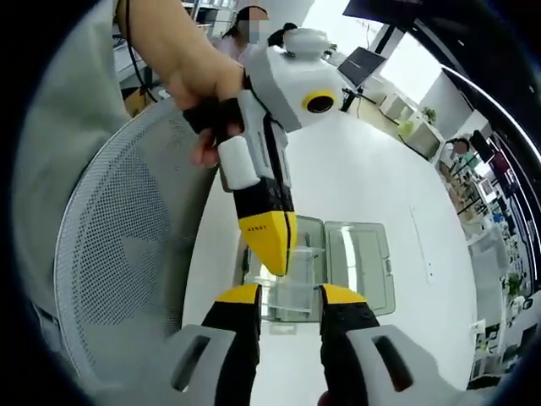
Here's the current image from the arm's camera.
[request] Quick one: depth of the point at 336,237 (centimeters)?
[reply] It's 28.8 centimeters away.
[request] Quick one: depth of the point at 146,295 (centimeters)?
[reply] It's 16.6 centimeters away.
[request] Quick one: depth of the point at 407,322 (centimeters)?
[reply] It's 27.3 centimeters away.
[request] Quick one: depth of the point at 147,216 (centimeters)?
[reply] It's 19.5 centimeters away.
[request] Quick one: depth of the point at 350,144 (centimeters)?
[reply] It's 56.2 centimeters away.
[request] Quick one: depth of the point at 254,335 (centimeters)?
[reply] It's 6.3 centimeters away.
